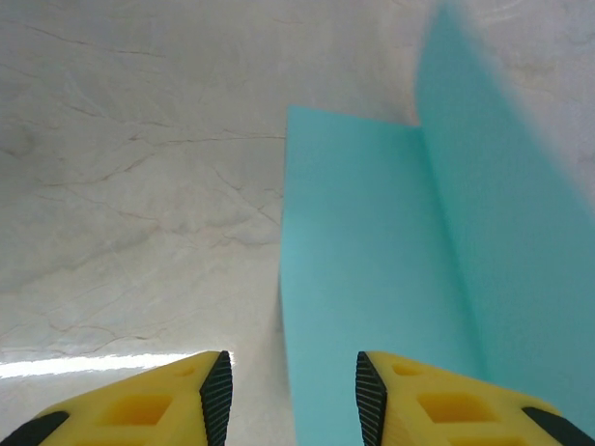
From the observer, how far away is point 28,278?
5.11 inches

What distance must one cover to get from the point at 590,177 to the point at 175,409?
20.29 inches

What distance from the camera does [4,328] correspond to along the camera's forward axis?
0.419ft

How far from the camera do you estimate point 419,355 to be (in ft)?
0.841

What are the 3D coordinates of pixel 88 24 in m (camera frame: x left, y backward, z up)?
(0.074, -0.132, 0.070)

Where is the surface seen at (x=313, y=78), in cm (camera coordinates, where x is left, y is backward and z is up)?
(-0.8, -19.1, 7.2)

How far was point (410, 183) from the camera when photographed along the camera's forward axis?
0.246m

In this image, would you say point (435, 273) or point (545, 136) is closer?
point (435, 273)

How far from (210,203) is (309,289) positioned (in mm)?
75

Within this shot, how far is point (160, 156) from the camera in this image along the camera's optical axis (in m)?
0.152

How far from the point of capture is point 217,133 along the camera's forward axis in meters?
0.165

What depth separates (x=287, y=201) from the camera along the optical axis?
0.627ft

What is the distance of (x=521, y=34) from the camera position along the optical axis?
303 mm

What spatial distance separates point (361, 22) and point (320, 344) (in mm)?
179

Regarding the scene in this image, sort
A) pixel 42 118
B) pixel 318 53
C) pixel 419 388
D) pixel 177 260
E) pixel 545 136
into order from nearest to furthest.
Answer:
pixel 419 388, pixel 42 118, pixel 177 260, pixel 318 53, pixel 545 136

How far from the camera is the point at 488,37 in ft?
0.908

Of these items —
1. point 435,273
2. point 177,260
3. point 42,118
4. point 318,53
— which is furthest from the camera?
point 435,273

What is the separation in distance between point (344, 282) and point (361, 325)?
33 millimetres

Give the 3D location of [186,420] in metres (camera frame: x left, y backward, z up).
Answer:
(0.018, -0.060, -0.032)

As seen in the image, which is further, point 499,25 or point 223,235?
point 499,25

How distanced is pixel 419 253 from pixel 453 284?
40 millimetres

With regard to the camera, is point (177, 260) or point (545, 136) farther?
point (545, 136)

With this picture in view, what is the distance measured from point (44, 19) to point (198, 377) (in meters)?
0.128
